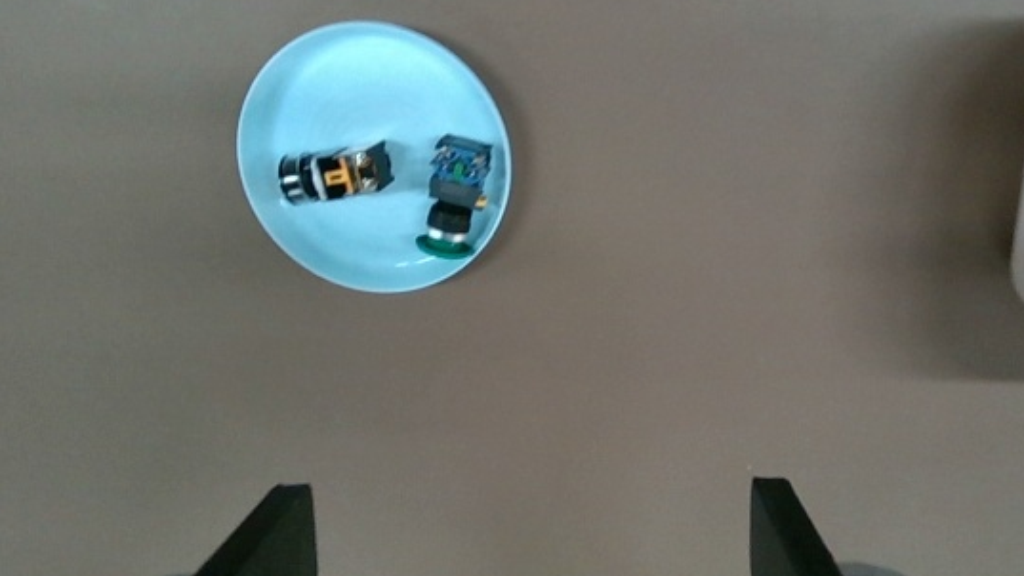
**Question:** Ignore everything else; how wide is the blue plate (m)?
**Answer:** 0.184 metres.

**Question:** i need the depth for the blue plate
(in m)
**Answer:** 0.494 metres.

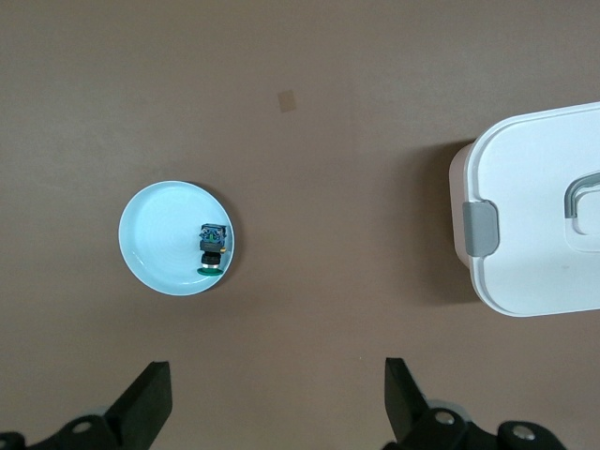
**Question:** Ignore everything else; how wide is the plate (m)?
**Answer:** 0.184 metres.

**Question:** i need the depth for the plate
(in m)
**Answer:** 0.581 metres.

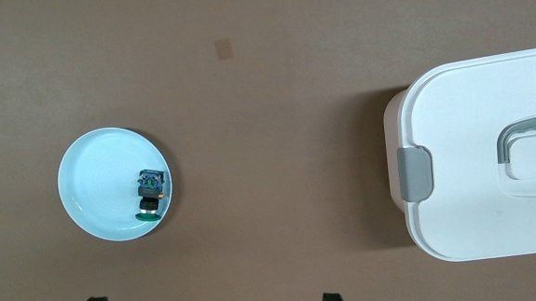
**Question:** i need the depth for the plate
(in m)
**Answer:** 0.586 metres.

